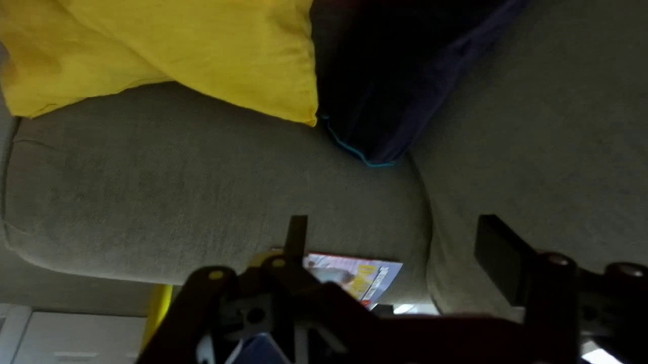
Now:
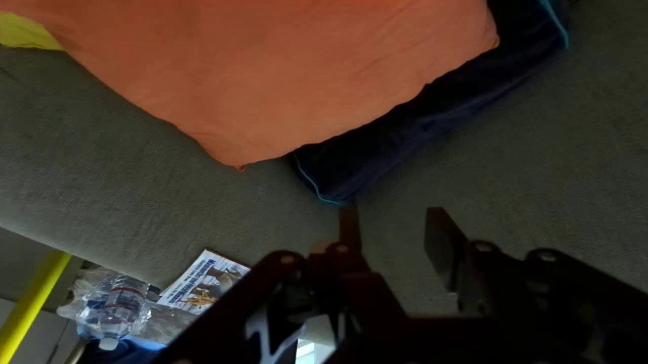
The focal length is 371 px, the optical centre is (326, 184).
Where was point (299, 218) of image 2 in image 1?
[355, 190]
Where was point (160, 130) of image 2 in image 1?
[191, 149]
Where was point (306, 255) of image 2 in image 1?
[374, 226]
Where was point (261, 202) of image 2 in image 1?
[311, 188]
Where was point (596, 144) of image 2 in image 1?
out of view
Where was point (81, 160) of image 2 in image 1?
[133, 201]
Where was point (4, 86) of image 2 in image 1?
[45, 157]
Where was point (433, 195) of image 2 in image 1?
[494, 123]
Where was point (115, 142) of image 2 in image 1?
[155, 175]
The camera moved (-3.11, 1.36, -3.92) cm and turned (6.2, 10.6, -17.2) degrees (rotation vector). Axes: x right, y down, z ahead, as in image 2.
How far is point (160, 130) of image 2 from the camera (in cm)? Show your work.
Same point in image 1: (191, 149)
Lens distortion: small
Without the rotation = (191, 149) rotated by (-6.2, -10.6, 17.2) degrees = (122, 135)
Shift in x = 122 − 160 = -38 px
Pixels from centre = 122 − 326 = -204 px
Depth = (focal length × move right − pixels from centre × move ahead) ÷ shift = (371 × (-3.11) − (-204) × (-3.92)) ÷ (-38) = (-1153.81 − 799.68) ÷ (-38) = -1953.49 ÷ (-38) = 51.4 cm
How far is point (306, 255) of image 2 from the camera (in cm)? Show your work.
Same point in image 1: (374, 226)
Lens distortion: small
Without the rotation = (374, 226) rotated by (-6.2, -10.6, 17.2) degrees = (285, 269)
Shift in x = 285 − 306 = -21 px
Pixels from centre = 285 − 326 = -41 px
Depth = (focal length × move right − pixels from centre × move ahead) ÷ shift = (371 × (-3.11) − (-41) × (-3.92)) ÷ (-21) = (-1153.81 − 160.72) ÷ (-21) = -1314.53 ÷ (-21) = 62.6 cm
